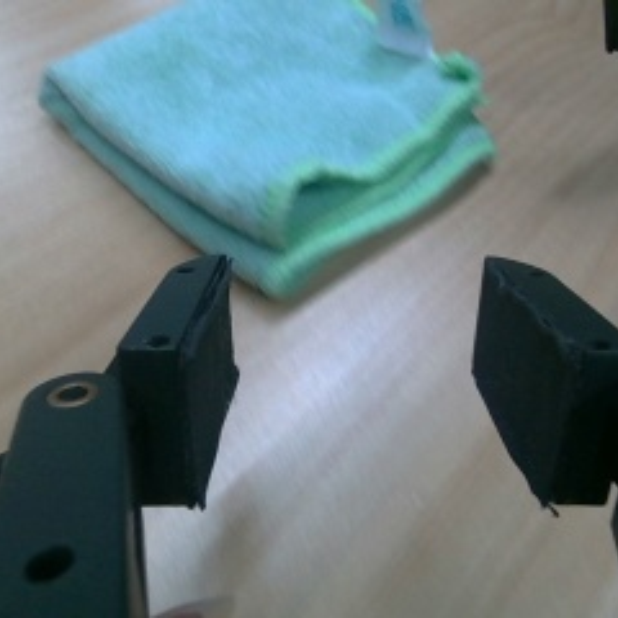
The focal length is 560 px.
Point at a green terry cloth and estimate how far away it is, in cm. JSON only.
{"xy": [284, 135], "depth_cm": 18.4}
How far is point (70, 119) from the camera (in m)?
0.195
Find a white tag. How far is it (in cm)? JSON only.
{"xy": [405, 34], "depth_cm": 21.5}
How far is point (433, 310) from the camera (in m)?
0.172
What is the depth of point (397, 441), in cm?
14.7
